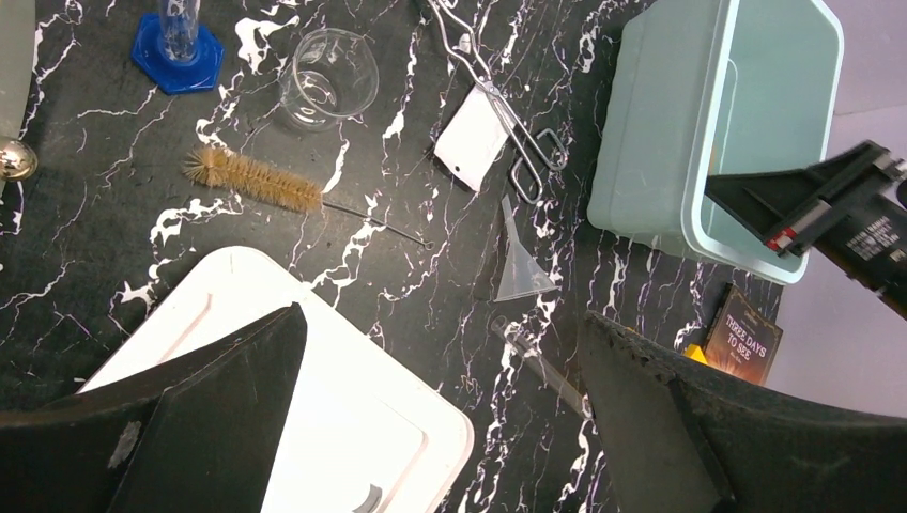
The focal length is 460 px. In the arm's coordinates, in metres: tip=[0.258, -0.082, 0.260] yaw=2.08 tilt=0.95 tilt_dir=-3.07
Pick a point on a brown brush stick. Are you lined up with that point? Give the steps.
Brown brush stick: at (218, 168)
Where the gripper would land if lowered vertically: (285, 272)
Error right in the picture ~ -0.045 m
Error up in the picture ~ 0.073 m
Picture right, in the arm's axes = (cos(yaw), sin(yaw)) = (cos(2.08), sin(2.08)) = (-0.487, 0.873)
Picture up, in the arm's axes = (-sin(yaw), cos(yaw)) = (-0.873, -0.487)
Move = error right * picture right + error up * picture up = -0.045 * (-0.487, 0.873) + 0.073 * (-0.873, -0.487) = (-0.042, -0.075) m
Target = tip + move = (0.258, -0.082) + (-0.042, -0.075) = (0.216, -0.157) m
Length of the move = sqrt((-0.042)**2 + (-0.075)**2) = 0.086 m
Lined up (within 0.02 m)? 0.086 >= 0.02, so no
